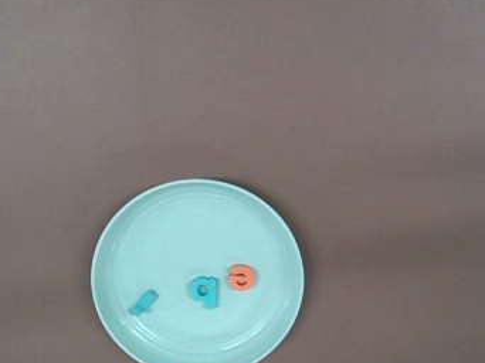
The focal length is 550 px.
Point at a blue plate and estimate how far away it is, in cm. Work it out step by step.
Location: (192, 314)
Edge pixels: (91, 279), (302, 279)
Apparent span = 302 - 91 = 211 px
Real span ~ 19.8 cm
Depth = focal length * real span / apparent span = 550 * 19.8 / 211 = 51.6 cm
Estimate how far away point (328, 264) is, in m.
0.54
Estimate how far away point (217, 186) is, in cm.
49.9
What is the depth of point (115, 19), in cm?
48.3
